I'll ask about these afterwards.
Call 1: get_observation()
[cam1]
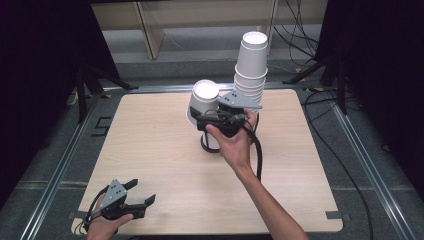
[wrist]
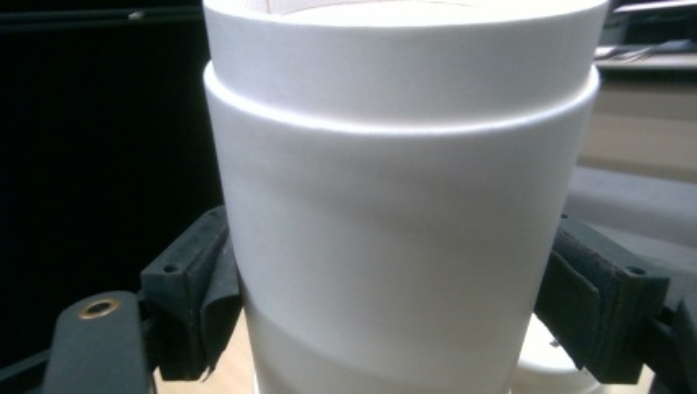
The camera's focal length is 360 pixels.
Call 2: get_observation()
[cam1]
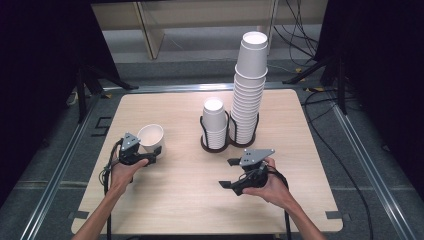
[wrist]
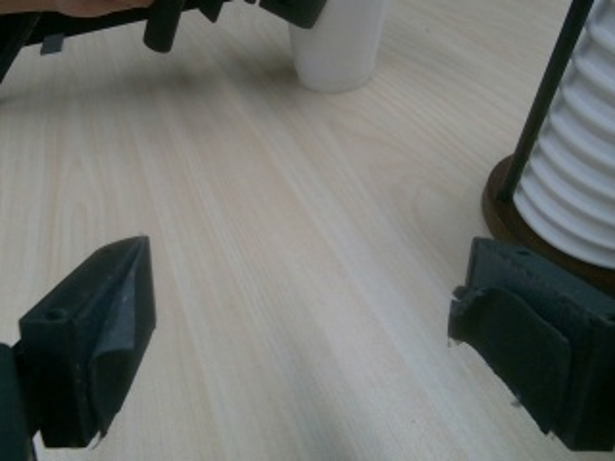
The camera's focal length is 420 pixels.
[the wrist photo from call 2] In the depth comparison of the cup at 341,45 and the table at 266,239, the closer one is the table.
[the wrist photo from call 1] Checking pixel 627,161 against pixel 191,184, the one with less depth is pixel 191,184.
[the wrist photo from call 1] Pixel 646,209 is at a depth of 5 feet.
